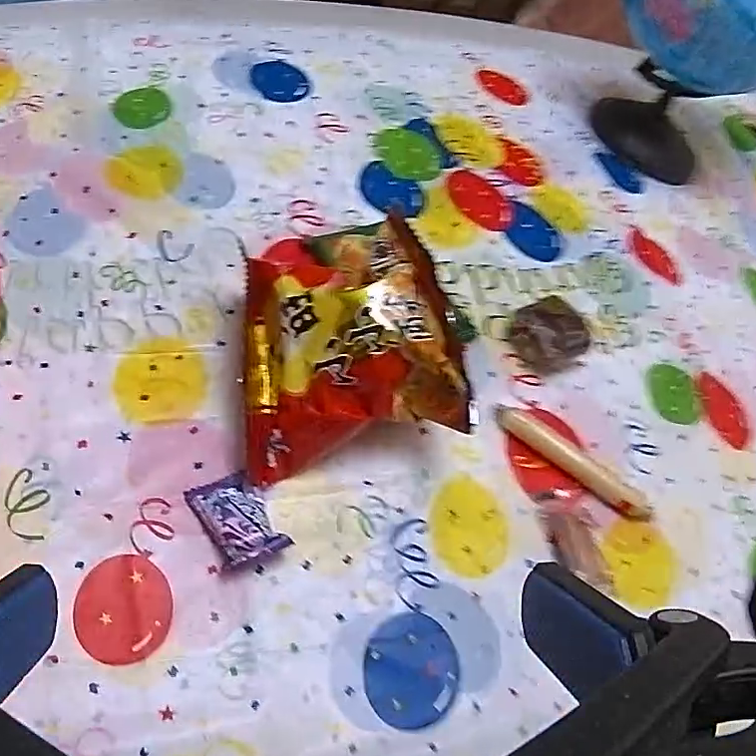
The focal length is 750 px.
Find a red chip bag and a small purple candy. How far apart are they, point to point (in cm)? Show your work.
Red chip bag: at (349, 358), depth ≈ 27.5 cm
Small purple candy: at (236, 518), depth ≈ 27.5 cm
Difference in the image plane ≈ 7.2 cm
Depth difference = 27.5 − 27.5 = 0.0 cm
Straight-line distance = √(difference in the image plane² + depth difference²) = √(7.2² + 0.0²) = 7.2 cm
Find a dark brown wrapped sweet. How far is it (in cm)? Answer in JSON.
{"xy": [549, 333], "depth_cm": 33.7}
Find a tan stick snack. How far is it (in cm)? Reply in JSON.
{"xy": [573, 463], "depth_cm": 31.8}
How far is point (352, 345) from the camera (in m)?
0.275
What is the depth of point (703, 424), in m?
0.354
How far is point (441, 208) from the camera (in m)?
0.412
